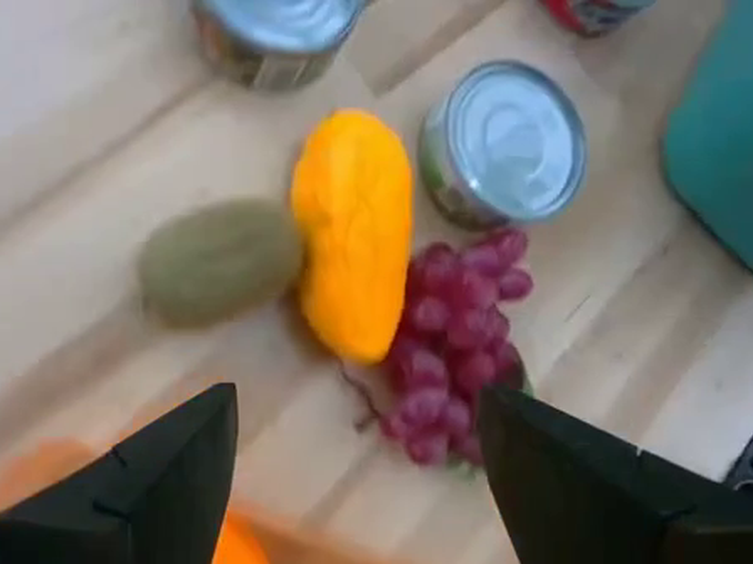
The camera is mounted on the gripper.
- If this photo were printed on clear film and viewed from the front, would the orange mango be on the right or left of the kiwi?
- right
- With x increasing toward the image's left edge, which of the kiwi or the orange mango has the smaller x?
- the orange mango
